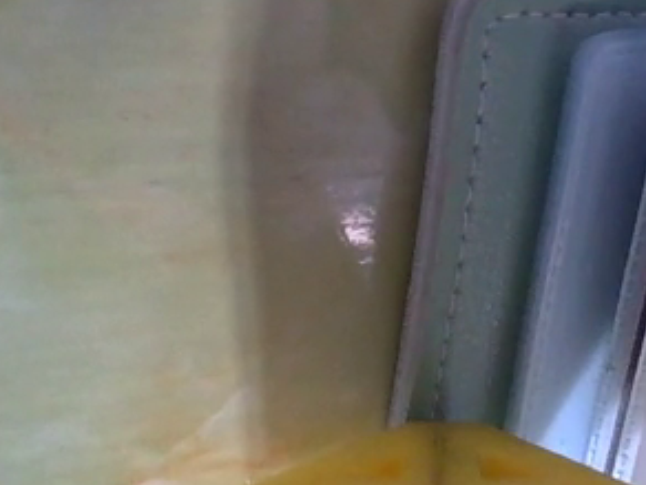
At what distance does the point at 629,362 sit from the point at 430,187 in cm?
3.5

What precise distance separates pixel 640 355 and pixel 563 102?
0.03m

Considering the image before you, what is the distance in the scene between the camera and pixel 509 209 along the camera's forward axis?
0.09m

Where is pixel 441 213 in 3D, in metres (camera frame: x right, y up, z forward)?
(0.012, 0.003, 0.085)

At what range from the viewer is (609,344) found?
0.322 feet

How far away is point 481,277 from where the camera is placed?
89 millimetres

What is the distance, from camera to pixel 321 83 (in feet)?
0.24

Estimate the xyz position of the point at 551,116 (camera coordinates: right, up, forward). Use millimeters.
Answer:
(23, 12, 84)

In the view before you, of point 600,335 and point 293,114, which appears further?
point 600,335

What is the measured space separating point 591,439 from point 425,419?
0.02 meters

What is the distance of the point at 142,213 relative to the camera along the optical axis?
7.3 cm

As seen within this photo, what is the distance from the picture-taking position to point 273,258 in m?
0.08

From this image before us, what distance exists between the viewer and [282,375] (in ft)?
0.28

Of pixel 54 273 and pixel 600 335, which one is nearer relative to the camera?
pixel 54 273

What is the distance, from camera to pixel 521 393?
96 mm

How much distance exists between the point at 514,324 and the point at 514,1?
0.04 metres

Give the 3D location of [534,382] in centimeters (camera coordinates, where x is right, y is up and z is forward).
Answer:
(2.3, -1.5, 9.5)

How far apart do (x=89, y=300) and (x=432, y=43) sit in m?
0.04

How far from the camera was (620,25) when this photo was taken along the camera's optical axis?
0.08 m

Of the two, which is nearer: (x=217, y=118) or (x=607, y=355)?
(x=217, y=118)

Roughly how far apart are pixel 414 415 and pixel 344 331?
0.046ft
